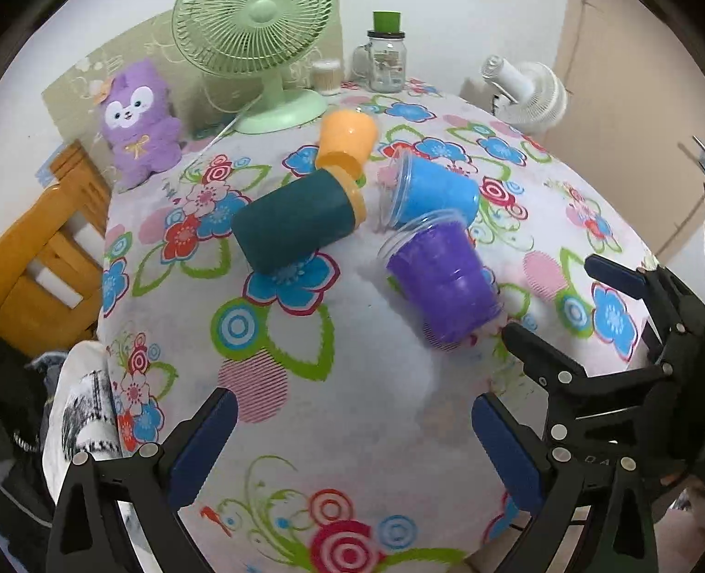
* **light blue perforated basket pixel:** not in view
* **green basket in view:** false
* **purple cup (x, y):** (442,283)
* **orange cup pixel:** (348,136)
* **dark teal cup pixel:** (300,223)
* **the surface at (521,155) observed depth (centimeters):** 36.6
